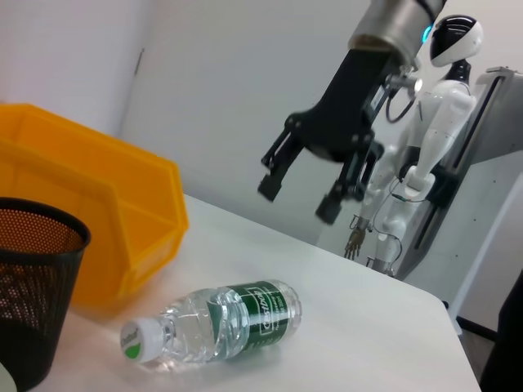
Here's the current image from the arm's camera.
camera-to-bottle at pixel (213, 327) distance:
395 millimetres.
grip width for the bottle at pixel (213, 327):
60 millimetres.
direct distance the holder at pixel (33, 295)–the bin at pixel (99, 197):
111 millimetres.
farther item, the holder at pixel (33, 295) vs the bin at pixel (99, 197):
The bin.
